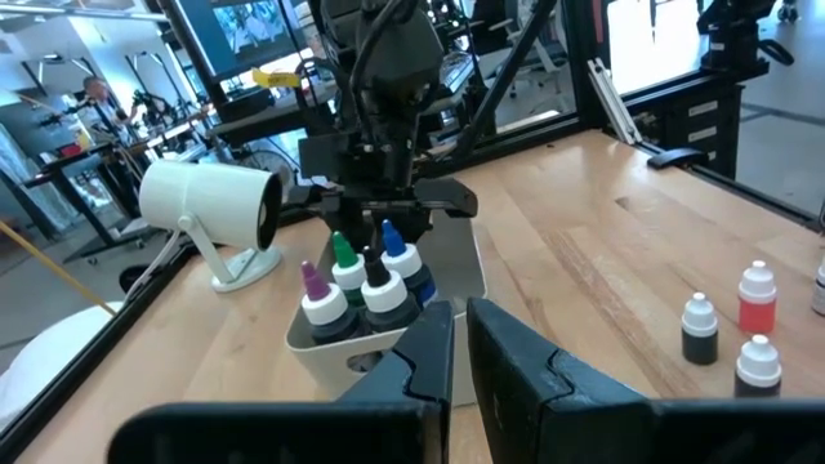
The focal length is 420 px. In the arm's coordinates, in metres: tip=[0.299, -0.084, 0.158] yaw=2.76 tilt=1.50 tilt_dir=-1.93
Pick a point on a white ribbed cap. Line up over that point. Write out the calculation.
White ribbed cap: at (757, 362)
Spot straight below the gripper: below the image
Offset right in the image ≈ 0.133 m
Offset up in the image ≈ 0.071 m
Image right, in the arm's axes = (cos(yaw), sin(yaw)) = (cos(2.76), sin(2.76)) = (-0.928, 0.372)
Image up, in the arm's axes = (-sin(yaw), cos(yaw)) = (-0.372, -0.928)
Move = offset right × image right + offset up × image up = 0.133 × (-0.928, 0.372) + 0.071 × (-0.372, -0.928) = (-0.150, -0.016) m
New position = tip + move = (0.299, -0.084) + (-0.150, -0.016) = (0.149, -0.100) m
Length of the move = √((-0.150)² + (-0.016)²) = 0.151 m
Lined up already (within 0.02 m)? 0.151 ≥ 0.02, so no
